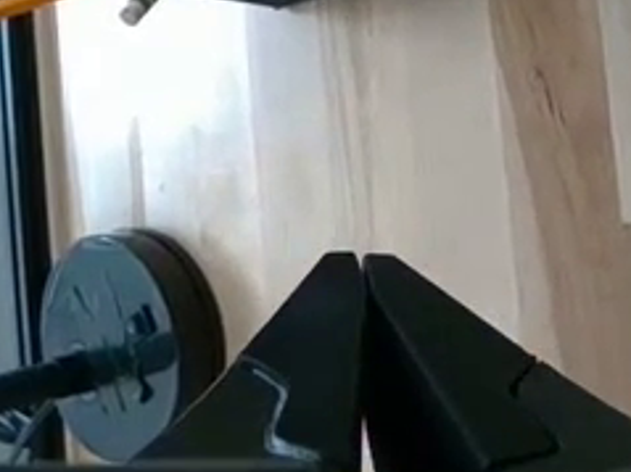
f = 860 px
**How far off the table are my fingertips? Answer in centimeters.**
The drop is 22.3 cm.

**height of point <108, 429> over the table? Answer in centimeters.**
It's 3.0 cm up.

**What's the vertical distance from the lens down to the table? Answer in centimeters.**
The camera is at 31.3 cm.

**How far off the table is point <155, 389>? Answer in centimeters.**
It's 2.8 cm up.

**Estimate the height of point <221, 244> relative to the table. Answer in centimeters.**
Its height is 0.0 cm.

